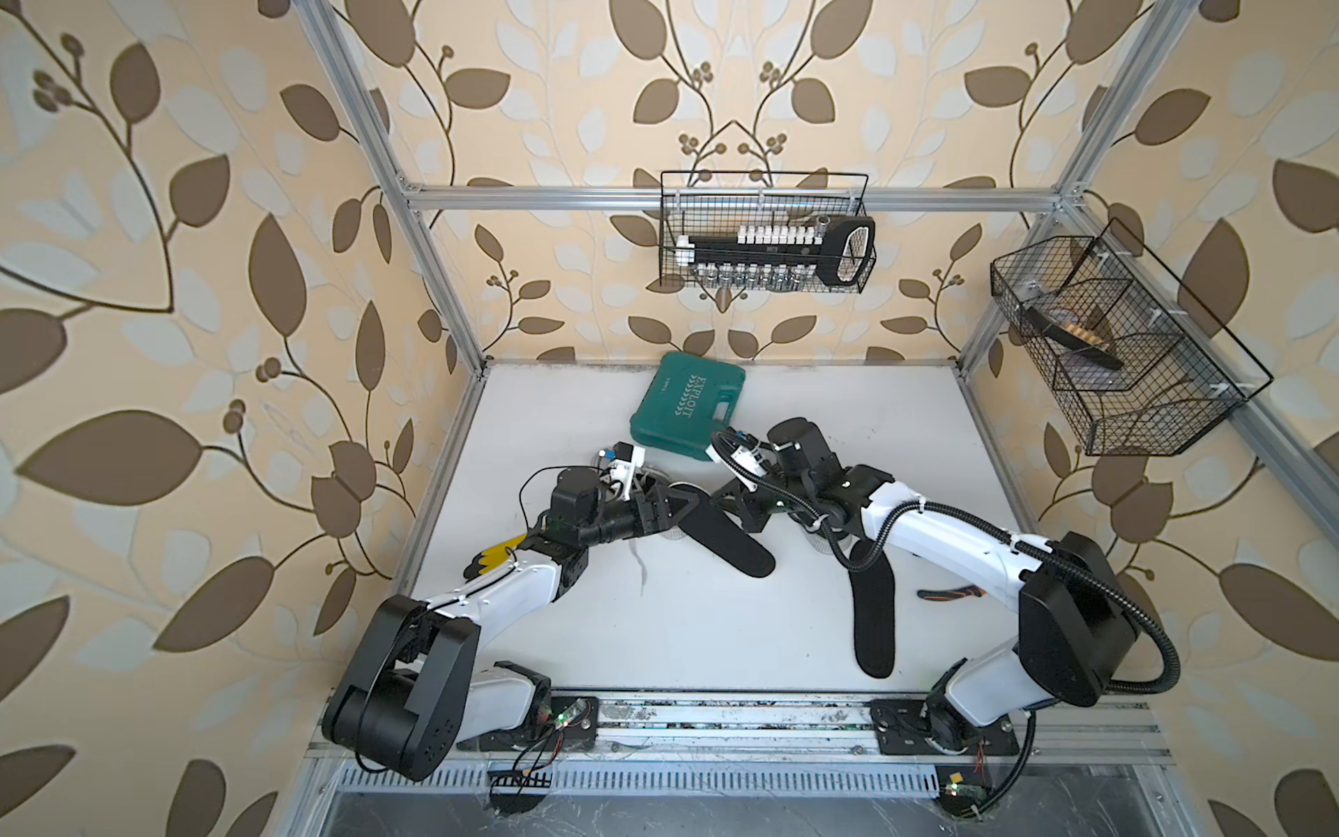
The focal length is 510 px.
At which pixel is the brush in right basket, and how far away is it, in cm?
(1068, 328), 76.3 cm
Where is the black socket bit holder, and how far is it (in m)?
(842, 252), 0.858 m
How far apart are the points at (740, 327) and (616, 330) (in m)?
0.290
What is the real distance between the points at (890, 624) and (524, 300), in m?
0.954
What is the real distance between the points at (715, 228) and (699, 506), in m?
0.522
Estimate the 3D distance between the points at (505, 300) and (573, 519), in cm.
64.7
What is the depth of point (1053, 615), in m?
0.428
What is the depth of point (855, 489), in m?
0.615
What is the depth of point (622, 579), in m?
0.907
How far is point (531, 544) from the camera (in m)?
0.665
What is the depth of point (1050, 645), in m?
0.443
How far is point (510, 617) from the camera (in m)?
0.550
